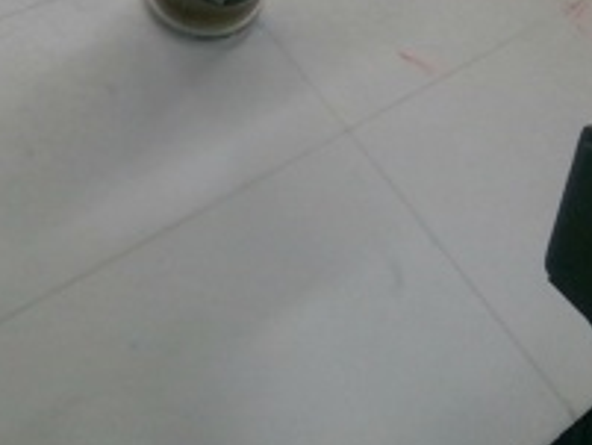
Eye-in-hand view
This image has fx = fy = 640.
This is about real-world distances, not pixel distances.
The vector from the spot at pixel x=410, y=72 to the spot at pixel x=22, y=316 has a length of 153 mm.
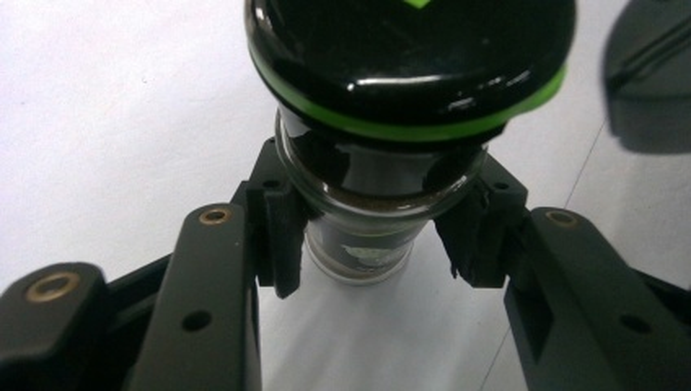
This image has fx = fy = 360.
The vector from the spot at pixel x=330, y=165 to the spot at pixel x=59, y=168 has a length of 156 mm.
